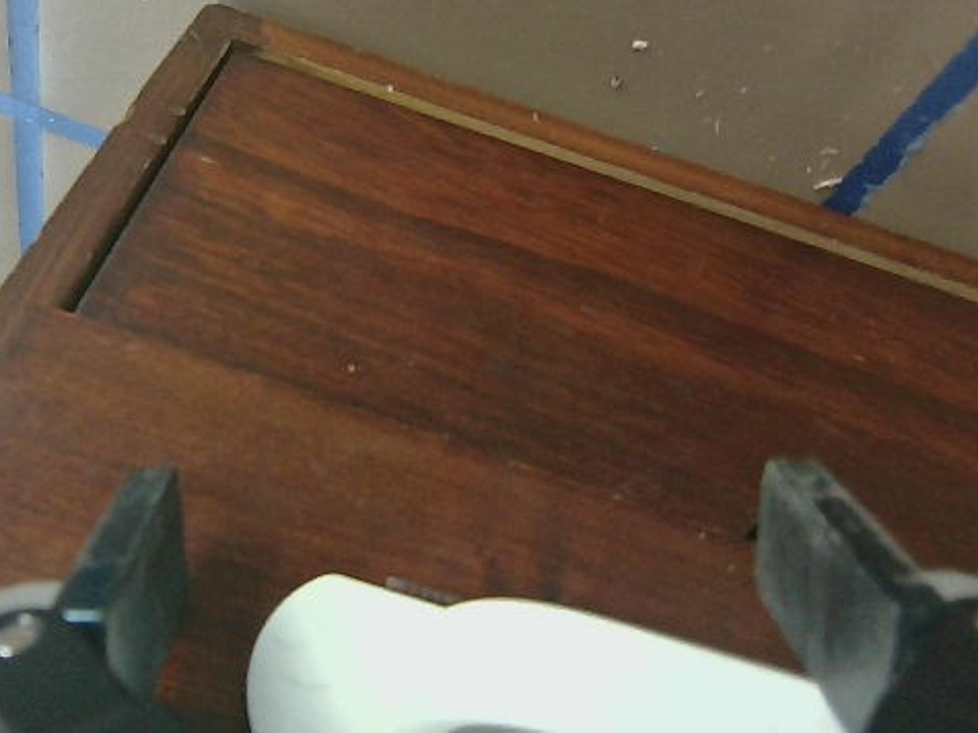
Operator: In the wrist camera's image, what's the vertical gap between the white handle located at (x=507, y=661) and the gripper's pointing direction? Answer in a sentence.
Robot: The gripper's vertical error to the white handle located at (x=507, y=661), expressed in its own frame, is 3.8 cm down.
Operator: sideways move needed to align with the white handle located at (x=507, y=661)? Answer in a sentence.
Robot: The lateral offset of the white handle located at (x=507, y=661) from the gripper fingertips is 0.8 cm to the right.
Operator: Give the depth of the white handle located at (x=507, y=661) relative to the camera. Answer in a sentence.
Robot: The depth at the white handle located at (x=507, y=661) is 17.0 cm.
